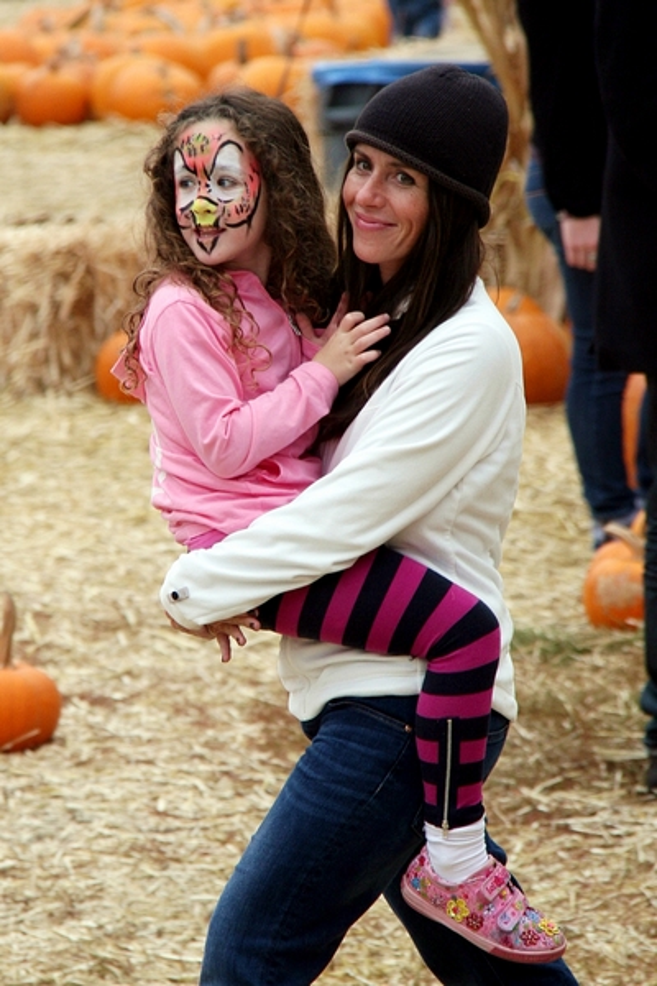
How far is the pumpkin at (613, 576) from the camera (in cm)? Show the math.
Edge pixels: (614, 524), (614, 629)
Physical span: about 31.0 cm
Span in pixels = 629 - 524 = 105 px
Focal length: about 2550 px
Distance from the camera = focal length * physical span / span in pixels = 2550 * 31.0 / 105 = 752.9 cm
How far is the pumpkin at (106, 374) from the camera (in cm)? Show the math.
Edge pixels: (116, 331), (127, 404)
Physical span: about 33.4 cm
Span in pixels = sqrt((127 - 116)^2 + (404 - 331)^2) = 74 px
Distance from the camera = focal length * physical span / span in pixels = 2550 * 33.4 / 74 = 1150.9 cm
